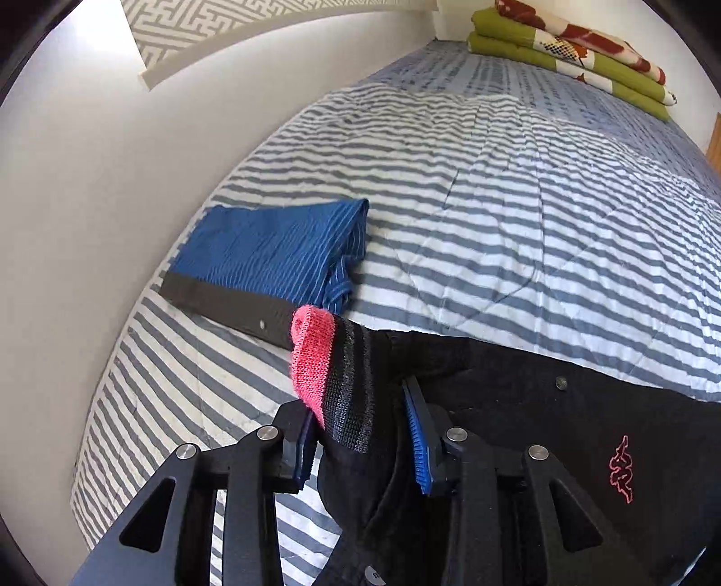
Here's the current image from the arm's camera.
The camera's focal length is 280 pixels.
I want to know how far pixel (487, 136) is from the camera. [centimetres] 28.4 centimetres.
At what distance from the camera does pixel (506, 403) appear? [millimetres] 130 millimetres.
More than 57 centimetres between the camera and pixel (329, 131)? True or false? False.
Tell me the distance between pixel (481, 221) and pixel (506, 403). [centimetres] 15.2 centimetres.
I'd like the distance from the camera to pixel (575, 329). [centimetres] 15.3 centimetres.
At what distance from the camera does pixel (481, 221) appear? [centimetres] 21.4 centimetres.
